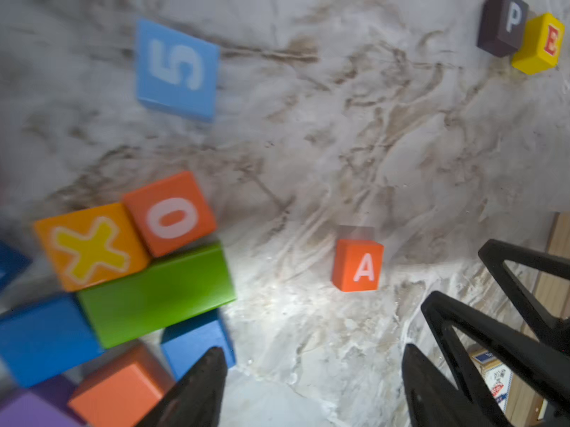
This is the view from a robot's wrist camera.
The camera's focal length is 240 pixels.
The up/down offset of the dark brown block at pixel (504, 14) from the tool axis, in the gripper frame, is 0.134 m up.
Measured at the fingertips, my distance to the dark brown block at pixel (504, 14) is 0.242 m.
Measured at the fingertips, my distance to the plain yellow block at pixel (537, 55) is 0.258 m.
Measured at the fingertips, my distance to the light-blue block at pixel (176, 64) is 0.126 m.
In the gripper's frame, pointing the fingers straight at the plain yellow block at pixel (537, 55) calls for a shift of 0.172 m to the right and 0.112 m up.
